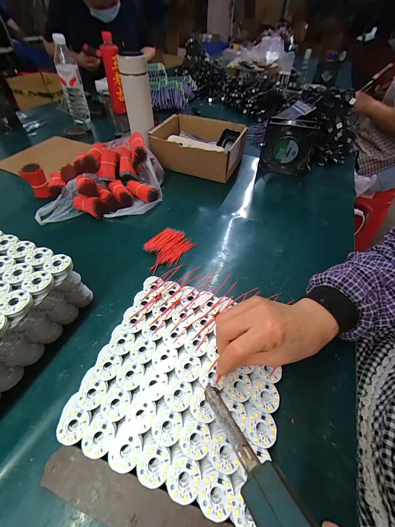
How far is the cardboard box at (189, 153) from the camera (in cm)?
62.5
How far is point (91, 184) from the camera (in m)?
0.476
